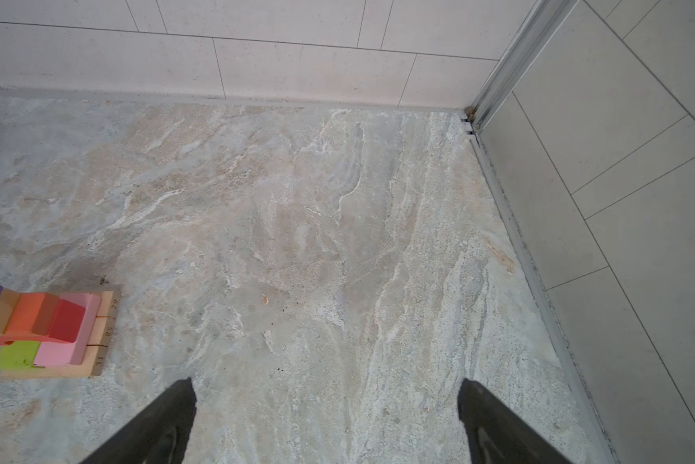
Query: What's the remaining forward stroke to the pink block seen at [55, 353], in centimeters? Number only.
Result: 11.0
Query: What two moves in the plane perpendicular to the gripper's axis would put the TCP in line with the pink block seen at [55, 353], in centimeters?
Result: left 23.5, down 9.9
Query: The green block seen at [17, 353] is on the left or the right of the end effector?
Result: left
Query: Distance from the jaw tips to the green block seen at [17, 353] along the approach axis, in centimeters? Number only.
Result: 10.9
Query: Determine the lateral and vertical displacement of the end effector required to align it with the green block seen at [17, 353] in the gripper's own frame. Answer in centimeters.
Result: left 26.6, down 9.7
